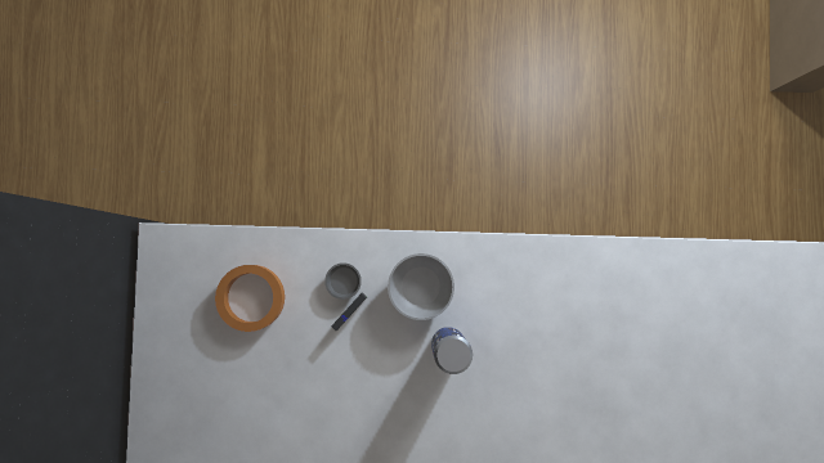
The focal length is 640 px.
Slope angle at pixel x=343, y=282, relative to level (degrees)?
0 degrees

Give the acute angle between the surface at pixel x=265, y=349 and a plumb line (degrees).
90 degrees

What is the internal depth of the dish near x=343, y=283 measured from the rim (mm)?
13 millimeters

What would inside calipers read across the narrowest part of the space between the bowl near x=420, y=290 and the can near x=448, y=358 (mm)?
23 millimeters

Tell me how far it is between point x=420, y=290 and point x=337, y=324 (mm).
138 millimeters

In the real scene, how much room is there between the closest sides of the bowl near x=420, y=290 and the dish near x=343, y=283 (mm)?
45 millimeters

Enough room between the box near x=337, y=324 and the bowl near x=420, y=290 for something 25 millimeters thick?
Yes

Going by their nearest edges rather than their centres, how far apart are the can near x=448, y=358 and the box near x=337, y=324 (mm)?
119 millimeters

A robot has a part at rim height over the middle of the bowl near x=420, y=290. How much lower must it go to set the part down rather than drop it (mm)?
35 millimeters

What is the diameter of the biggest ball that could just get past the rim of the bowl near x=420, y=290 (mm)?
94 millimeters

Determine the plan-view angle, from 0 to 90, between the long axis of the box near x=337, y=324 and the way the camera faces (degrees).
41 degrees

